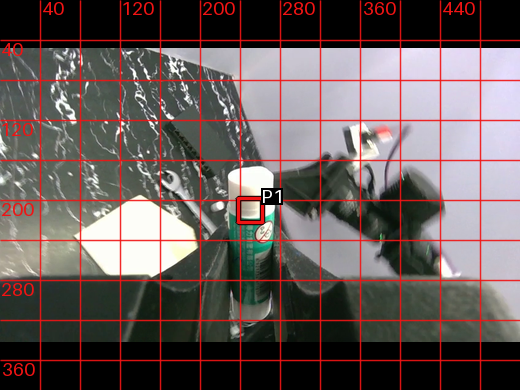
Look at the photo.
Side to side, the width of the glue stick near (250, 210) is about 0.7 in.
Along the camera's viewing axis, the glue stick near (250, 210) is 3.9 in out.
